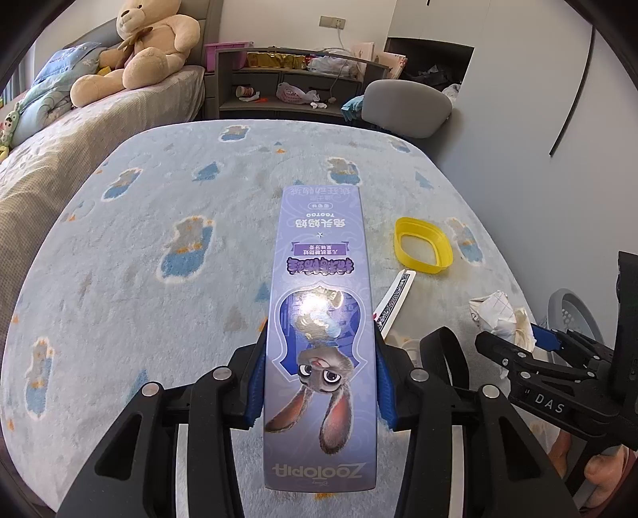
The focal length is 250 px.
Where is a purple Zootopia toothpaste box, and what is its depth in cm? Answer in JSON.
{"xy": [319, 391], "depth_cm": 8.3}
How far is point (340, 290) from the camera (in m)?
0.103
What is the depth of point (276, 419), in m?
0.077
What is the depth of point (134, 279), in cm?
18.2
